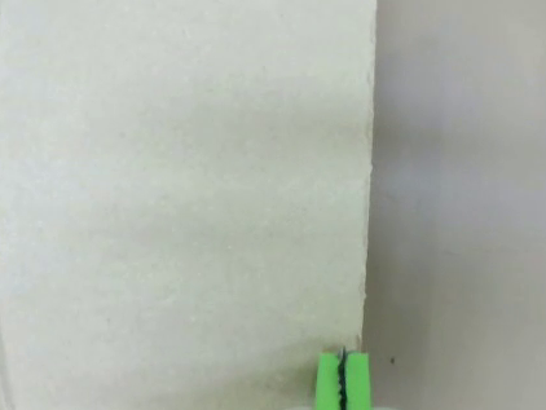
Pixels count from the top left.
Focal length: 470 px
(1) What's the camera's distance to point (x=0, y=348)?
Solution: 120 millimetres
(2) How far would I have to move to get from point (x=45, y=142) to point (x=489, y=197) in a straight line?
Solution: 180 millimetres
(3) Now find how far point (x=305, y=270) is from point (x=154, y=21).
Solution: 83 millimetres
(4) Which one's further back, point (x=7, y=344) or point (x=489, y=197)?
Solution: point (x=489, y=197)
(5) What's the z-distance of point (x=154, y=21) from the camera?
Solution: 119 millimetres
